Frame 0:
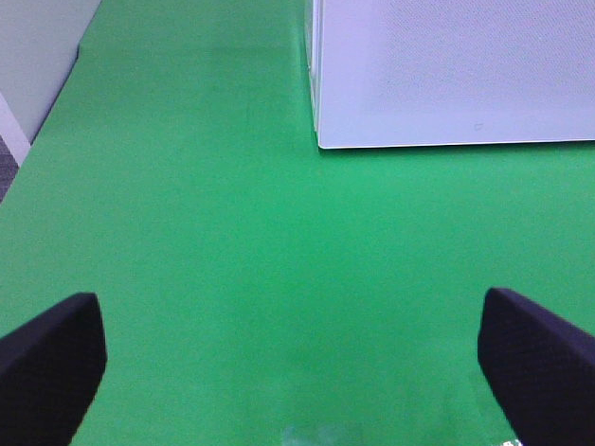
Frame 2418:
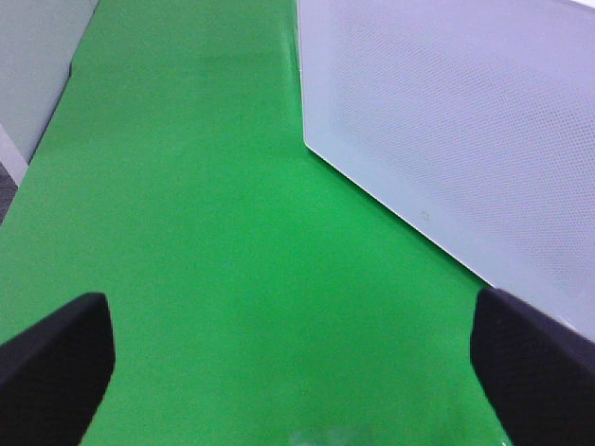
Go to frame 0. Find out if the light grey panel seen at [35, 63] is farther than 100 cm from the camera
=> no
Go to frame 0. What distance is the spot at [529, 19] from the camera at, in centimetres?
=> 44.1 cm
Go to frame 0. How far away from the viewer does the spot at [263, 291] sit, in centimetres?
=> 43.1 cm
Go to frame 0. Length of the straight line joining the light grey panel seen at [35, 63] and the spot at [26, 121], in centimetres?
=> 8.5 cm
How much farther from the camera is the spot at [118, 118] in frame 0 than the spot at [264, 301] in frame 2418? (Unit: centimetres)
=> 17.3 cm
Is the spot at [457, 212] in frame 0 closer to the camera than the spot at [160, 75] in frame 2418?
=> yes
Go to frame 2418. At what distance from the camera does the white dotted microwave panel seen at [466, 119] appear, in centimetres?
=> 33.6 cm
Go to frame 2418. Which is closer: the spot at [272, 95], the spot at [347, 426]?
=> the spot at [347, 426]
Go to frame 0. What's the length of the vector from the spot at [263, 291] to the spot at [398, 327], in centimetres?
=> 12.3 cm
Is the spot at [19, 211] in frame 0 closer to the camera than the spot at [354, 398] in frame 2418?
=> no
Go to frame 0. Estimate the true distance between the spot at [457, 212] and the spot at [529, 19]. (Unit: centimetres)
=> 19.6 cm
